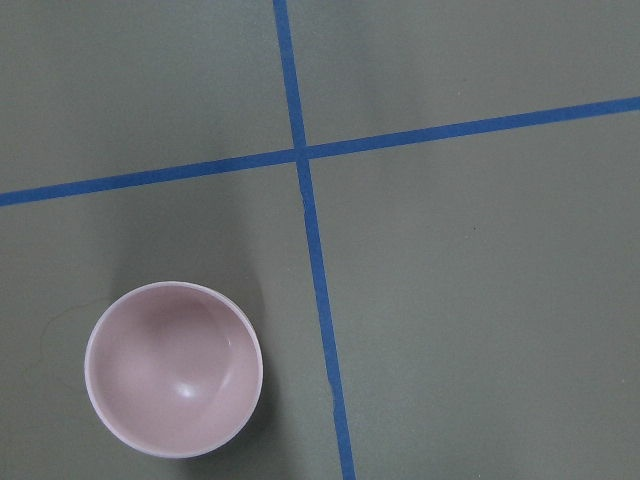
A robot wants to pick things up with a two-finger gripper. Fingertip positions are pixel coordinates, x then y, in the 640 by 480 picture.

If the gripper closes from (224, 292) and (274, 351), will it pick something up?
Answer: No

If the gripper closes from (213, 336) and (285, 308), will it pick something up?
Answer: Yes

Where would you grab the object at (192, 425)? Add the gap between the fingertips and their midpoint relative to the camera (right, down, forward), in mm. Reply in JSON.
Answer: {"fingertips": [[179, 319], [182, 257]], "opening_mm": 46, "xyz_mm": [-102, 37, 338]}

